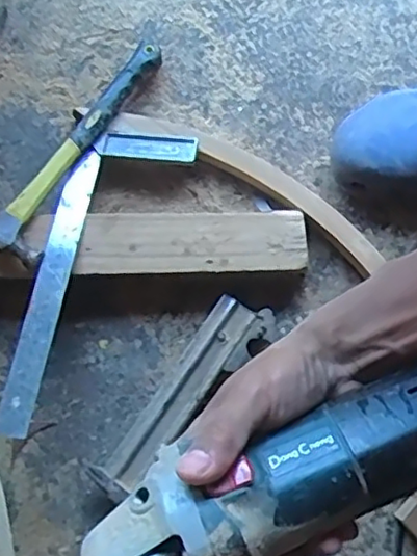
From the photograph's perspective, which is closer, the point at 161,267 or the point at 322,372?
the point at 322,372

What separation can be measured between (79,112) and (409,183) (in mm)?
344

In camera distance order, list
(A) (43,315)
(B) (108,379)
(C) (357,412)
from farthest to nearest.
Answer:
(B) (108,379) → (A) (43,315) → (C) (357,412)

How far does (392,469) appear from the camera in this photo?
1.192 ft

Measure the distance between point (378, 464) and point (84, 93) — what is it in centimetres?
50.2

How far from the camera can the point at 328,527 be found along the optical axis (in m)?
0.368

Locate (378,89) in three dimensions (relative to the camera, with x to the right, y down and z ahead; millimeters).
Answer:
(181, -200, 677)

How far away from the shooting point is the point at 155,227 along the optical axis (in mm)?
627

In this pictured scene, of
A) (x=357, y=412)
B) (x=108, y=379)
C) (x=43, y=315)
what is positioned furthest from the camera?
(x=108, y=379)

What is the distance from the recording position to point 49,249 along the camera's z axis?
618 millimetres

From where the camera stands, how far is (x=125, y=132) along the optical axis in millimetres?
654

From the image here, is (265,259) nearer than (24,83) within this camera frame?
Yes

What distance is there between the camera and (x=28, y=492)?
25.27 inches

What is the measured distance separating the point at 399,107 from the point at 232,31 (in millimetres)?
202

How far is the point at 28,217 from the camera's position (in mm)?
627

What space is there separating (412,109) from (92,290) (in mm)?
356

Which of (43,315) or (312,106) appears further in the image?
(312,106)

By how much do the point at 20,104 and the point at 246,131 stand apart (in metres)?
0.244

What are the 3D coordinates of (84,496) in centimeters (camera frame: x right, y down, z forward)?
(-11.3, 19.8, 63.9)

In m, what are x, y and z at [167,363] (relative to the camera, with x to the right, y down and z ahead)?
(-0.039, 0.081, 0.652)

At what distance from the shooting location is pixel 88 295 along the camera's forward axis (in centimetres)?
64.1

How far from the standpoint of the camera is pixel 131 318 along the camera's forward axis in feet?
2.161

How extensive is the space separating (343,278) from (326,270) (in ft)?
0.061
